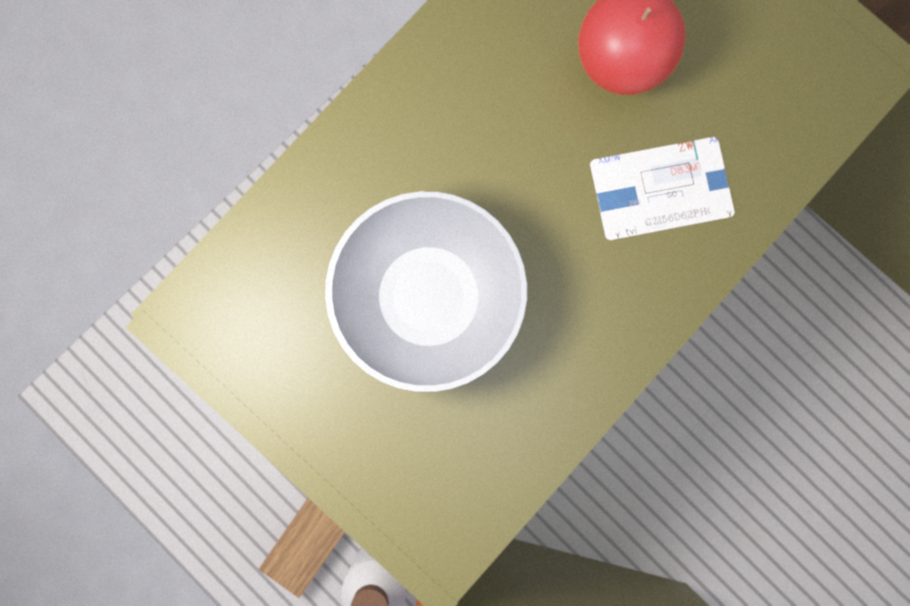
Question: Quick one: the card near [662, 188] or the surface at [620, 567], which is farther out from the camera?
Answer: the surface at [620, 567]

Question: Would the surface at [39, 574] be farther from the viewpoint than the surface at [354, 354]?
Answer: yes

Question: i need the depth for the bowl near [426, 291]
Answer: 45.8 centimeters

Question: Please estimate how far the card near [662, 188] lies from the bowl near [426, 291].
Answer: 16.9 centimeters

Question: Is the surface at [260, 107] nearer to the camera than the surface at [252, 363], or the other way round?
Answer: the surface at [252, 363]

Question: Tell me which of the surface at [201, 116] and the surface at [611, 247] is more distant from the lens.
Answer: the surface at [201, 116]

